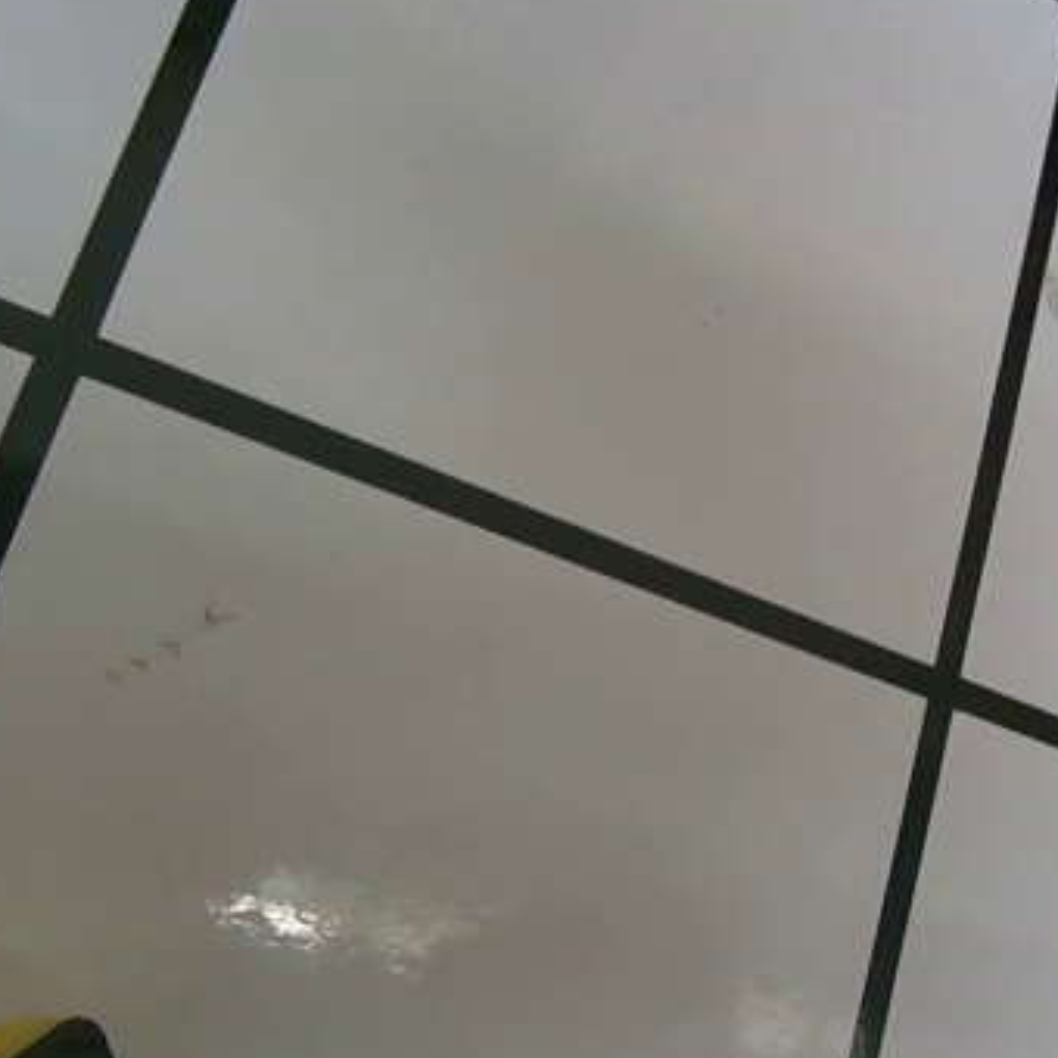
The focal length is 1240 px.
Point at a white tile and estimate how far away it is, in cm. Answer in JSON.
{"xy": [611, 197], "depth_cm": 13.5}
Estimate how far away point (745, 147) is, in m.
0.144
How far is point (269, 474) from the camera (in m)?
0.116
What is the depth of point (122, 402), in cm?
11.1
